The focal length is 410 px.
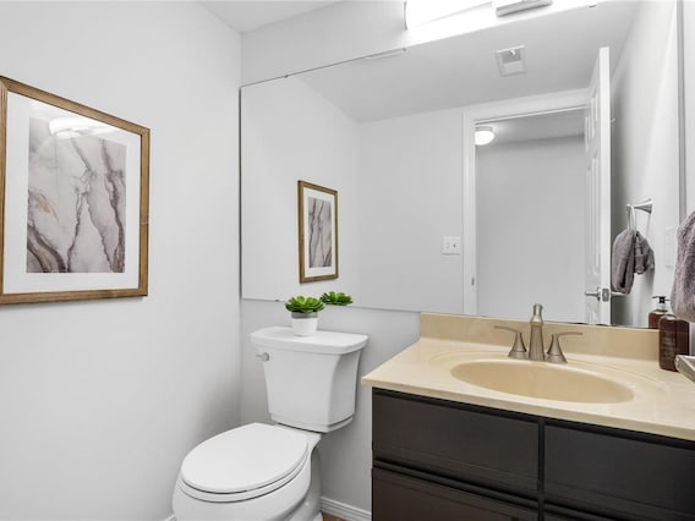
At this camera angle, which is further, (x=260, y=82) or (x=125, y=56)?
(x=260, y=82)

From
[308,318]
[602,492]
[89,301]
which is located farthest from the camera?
[308,318]

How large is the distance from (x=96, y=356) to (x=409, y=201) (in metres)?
1.29

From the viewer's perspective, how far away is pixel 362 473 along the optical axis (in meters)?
1.77

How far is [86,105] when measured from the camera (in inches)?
56.5

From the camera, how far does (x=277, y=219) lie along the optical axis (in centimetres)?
199

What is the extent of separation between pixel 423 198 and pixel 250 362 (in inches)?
46.7

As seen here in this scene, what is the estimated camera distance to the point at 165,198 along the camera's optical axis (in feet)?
5.65

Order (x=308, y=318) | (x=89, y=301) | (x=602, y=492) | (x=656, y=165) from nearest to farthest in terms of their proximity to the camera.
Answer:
(x=602, y=492)
(x=656, y=165)
(x=89, y=301)
(x=308, y=318)

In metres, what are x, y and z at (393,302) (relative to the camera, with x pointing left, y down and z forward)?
(-0.19, 0.18, 1.69)

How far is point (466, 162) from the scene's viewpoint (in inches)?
60.6

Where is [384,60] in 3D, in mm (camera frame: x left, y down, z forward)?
(-160, -849, 1726)

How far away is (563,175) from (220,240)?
4.91ft

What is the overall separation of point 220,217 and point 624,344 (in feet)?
5.65

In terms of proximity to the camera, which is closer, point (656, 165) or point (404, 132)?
point (656, 165)

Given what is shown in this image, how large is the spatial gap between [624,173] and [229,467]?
1591 mm

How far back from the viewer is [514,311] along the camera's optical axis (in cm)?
145

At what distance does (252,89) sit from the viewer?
206 cm

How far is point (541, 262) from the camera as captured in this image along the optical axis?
4.69ft

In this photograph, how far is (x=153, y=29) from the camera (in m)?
1.66

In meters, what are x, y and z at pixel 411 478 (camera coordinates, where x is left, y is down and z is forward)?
(-0.17, 0.56, 1.05)

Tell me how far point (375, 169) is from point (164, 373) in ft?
4.02

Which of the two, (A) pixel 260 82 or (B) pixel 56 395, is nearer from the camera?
(B) pixel 56 395
